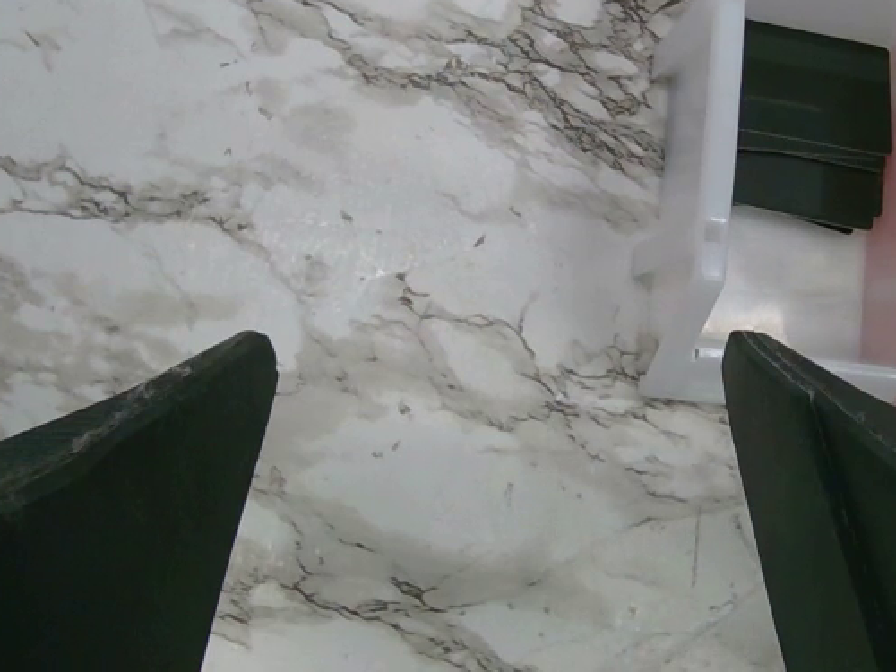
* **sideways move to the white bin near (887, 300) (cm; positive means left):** -15.8
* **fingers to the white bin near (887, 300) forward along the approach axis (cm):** 11.6
